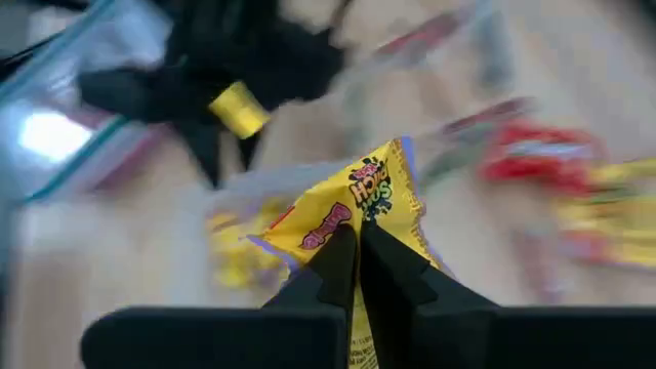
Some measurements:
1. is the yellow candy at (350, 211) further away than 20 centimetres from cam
no
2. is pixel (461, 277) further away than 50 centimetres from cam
no
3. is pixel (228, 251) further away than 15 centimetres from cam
yes
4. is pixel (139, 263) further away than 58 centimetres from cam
no
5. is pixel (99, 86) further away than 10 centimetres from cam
yes
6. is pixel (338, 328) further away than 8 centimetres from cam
no
